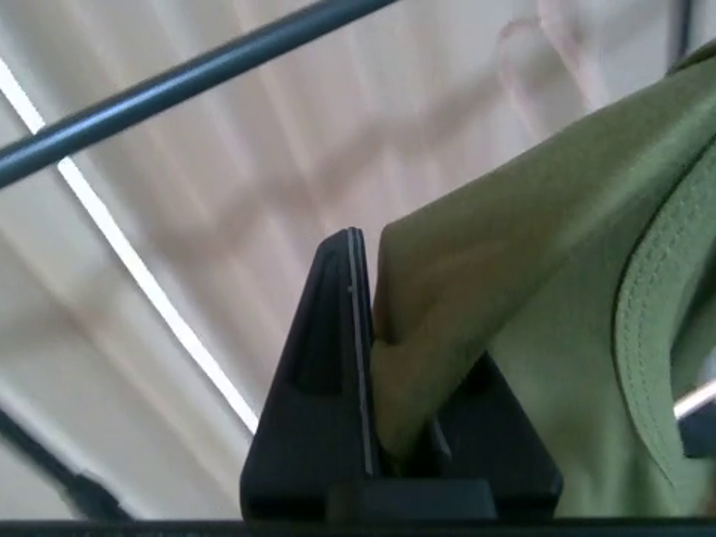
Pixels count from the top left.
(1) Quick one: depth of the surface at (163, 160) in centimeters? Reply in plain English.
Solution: The surface at (163, 160) is at a depth of 51.7 cm.
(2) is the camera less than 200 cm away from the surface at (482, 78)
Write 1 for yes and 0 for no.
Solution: 1
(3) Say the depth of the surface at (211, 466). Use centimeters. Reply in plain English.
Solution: Seen from the camera, the surface at (211, 466) lies at a depth of 77.0 cm.
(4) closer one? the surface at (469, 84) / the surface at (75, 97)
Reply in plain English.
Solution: Between the surface at (469, 84) and the surface at (75, 97), the one more in the foreground is the surface at (75, 97).
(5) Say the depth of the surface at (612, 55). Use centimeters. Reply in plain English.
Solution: The camera's distance to the surface at (612, 55) comes out to 70.6 cm.
